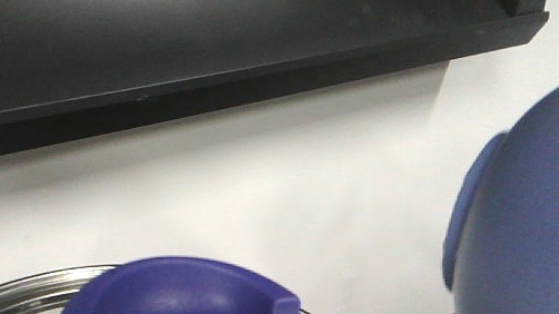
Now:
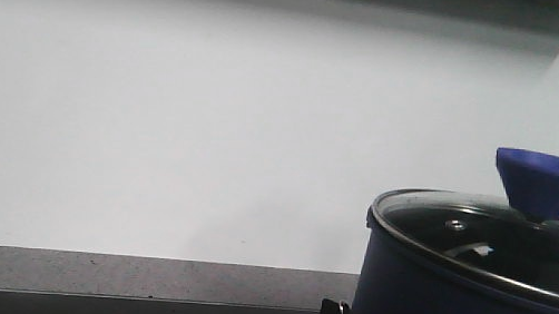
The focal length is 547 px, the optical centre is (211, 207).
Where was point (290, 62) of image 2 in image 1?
[156, 219]
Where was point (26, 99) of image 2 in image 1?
out of view
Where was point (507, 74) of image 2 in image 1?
[397, 128]
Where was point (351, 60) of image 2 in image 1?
[229, 185]
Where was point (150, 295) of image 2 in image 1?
out of view
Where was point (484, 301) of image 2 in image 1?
out of view
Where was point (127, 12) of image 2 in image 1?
out of view
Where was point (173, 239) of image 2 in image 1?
out of view
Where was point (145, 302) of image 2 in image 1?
out of view
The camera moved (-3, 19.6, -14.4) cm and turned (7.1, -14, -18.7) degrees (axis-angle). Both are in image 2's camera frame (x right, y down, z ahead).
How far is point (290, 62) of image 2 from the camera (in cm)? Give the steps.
Match in image 1: (156, 219)
Lens distortion: small
Without the rotation = (156, 219) rotated by (-7.1, 14, 18.7) degrees = (276, 290)
Shift in y = 290 − 62 = 228 px
Pixels from centre = 290 − 207 = 83 px
Depth = (focal length × move down − pixels from centre × move ahead) ÷ shift = (547 × 19.6 − 83 × (-14.4)) ÷ 228 = (10721.2 − (-1195.2)) ÷ 228 = 11916.4 ÷ 228 = 52.3 cm
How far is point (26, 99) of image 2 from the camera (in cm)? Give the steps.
Match in image 1: out of view, so can't triangulate
Estimated depth ≈ 49.7 cm
